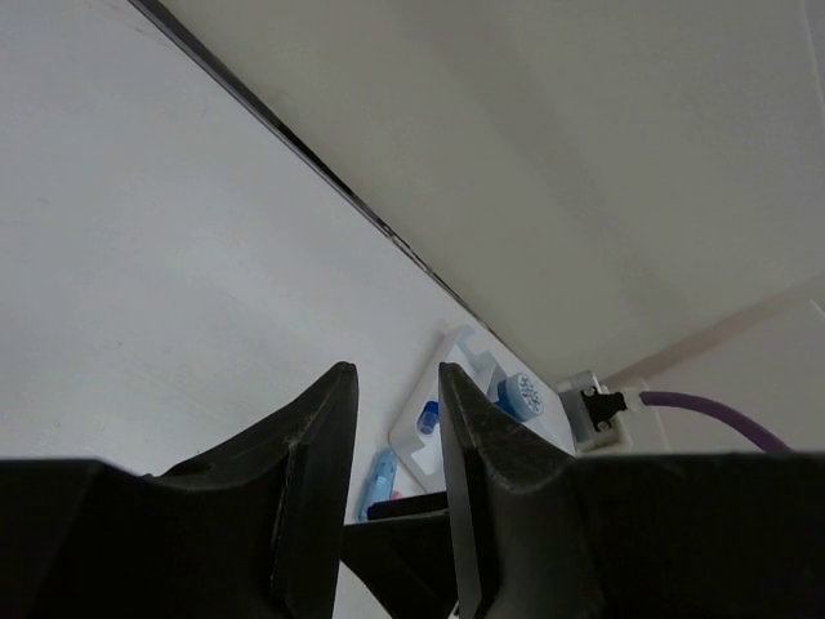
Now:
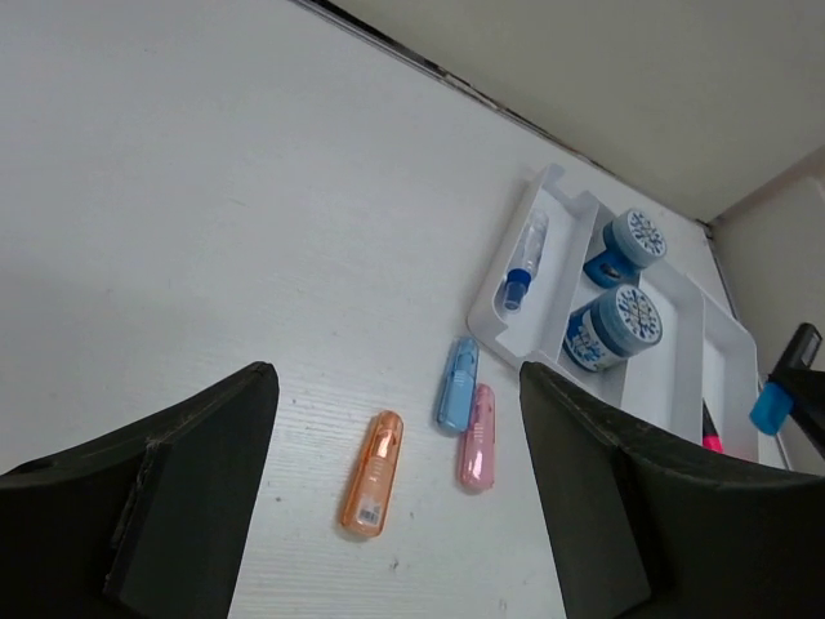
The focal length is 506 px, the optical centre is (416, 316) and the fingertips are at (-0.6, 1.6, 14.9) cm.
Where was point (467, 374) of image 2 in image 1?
[387, 480]
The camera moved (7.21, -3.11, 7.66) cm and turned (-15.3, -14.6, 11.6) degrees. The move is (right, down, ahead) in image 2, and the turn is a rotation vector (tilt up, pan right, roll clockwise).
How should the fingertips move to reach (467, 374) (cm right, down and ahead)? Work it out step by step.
Same point in image 1: (387, 480)
Lens distortion: small
Corrected for the turn = (387, 480) rotated by (15.3, 14.6, -11.6) degrees = (535, 331)
Parallax in x = 535 - 467 = 68 px
Pixels from centre = 535 - 416 = 119 px
Depth = (focal length * move right - pixels from centre * move ahead) / parallax = (506 * 7.21 - 119 * 7.66) / 68 = (3648.26 - 911.54) / 68 = 2736.72 / 68 = 40.2 cm
Right of the camera = (x - centre x) * depth / focal length = (467 - 416) * 40.2 / 506 = 4.1 cm
Down from the camera = (y - centre y) * depth / focal length = (374 - 316) * 40.2 / 506 = 4.6 cm
Offset = (right, down, depth) - fingertips = (4.1, 4.6, 40.2) - (-0.6, 1.6, 14.9) = (4.7, 3.0, 25.3) cm
Would the fingertips close on that exact spot? no
